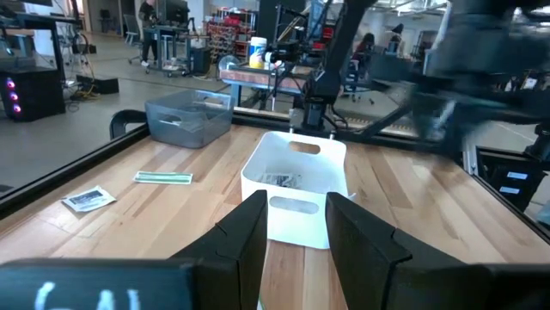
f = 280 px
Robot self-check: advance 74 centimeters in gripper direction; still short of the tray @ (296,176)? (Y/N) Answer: N
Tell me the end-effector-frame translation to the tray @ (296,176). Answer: right 2.3 centimeters, down 14.7 centimeters, forward 36.6 centimeters
